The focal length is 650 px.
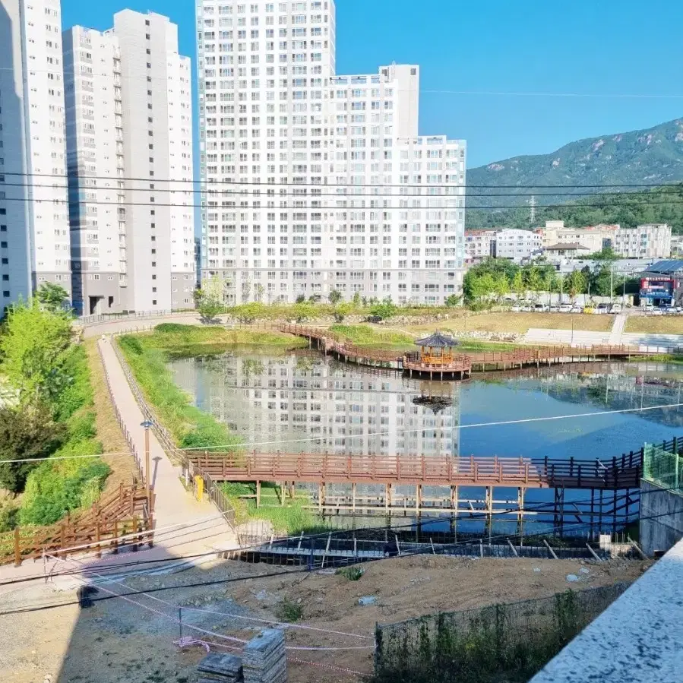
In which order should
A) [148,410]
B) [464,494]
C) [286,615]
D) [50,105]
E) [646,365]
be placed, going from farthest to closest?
[50,105]
[646,365]
[148,410]
[464,494]
[286,615]

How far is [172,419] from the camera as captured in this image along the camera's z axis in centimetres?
3069

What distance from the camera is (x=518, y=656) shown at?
9688mm

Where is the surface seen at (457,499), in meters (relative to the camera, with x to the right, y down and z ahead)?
(4.11, 5.58, 22.92)

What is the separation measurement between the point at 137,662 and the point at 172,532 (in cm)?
595

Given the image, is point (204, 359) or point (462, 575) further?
point (204, 359)

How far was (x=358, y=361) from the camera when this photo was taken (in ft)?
188

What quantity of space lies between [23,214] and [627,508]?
5991 centimetres

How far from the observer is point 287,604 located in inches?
548

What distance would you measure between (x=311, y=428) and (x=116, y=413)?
10516 millimetres

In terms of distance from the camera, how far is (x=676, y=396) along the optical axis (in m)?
43.3

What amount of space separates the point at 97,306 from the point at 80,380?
40.0m

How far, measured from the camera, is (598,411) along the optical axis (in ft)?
128

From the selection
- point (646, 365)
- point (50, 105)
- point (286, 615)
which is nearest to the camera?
point (286, 615)

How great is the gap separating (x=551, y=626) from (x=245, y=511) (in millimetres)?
10753

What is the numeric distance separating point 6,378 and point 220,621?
1144 inches

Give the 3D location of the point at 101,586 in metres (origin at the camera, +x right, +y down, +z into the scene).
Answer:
(-5.34, 5.46, 14.45)

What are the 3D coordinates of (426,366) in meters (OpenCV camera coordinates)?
(6.60, 1.94, 50.34)

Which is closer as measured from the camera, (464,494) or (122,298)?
(464,494)

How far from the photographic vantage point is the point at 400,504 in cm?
2370

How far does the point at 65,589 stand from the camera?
47.1 feet

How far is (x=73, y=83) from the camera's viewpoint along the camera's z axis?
72.4 m

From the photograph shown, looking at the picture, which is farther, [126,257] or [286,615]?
[126,257]
